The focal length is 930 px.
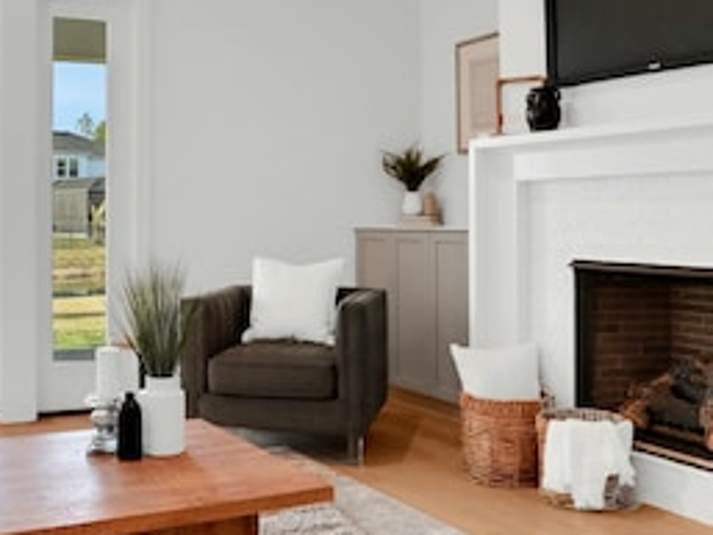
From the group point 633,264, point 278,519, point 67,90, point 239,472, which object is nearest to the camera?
point 239,472

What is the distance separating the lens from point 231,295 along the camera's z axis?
4.45 metres

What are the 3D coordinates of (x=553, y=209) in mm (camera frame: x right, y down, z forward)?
(812, -254, 4069)

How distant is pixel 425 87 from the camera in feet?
19.1

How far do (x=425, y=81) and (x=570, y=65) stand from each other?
1928mm

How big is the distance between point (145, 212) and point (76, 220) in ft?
1.24

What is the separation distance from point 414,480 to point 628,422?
0.84 meters

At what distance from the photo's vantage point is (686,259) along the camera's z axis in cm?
358

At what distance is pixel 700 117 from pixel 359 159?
2.66 metres

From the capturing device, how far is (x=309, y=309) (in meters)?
4.39

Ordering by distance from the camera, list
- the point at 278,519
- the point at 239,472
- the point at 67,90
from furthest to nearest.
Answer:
the point at 67,90 > the point at 278,519 > the point at 239,472

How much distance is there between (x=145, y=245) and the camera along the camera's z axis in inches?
196

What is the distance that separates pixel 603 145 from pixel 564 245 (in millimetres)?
477

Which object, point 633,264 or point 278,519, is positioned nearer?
point 278,519

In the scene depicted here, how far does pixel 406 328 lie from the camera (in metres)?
5.41

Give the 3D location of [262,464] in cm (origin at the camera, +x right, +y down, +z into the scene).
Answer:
(-27, 54, 259)

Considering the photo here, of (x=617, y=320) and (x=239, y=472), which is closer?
(x=239, y=472)

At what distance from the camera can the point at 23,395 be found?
467cm

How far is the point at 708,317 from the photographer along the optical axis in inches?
157

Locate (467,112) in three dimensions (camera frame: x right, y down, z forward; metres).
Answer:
(0.61, -0.89, 5.39)

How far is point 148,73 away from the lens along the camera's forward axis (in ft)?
16.1

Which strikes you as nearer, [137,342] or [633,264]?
[137,342]

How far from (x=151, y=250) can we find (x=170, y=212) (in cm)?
24
